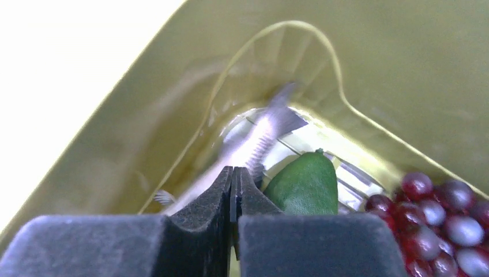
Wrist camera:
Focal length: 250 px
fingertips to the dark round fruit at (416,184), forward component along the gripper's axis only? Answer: 0.9 centimetres
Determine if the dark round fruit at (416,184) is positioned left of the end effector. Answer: no
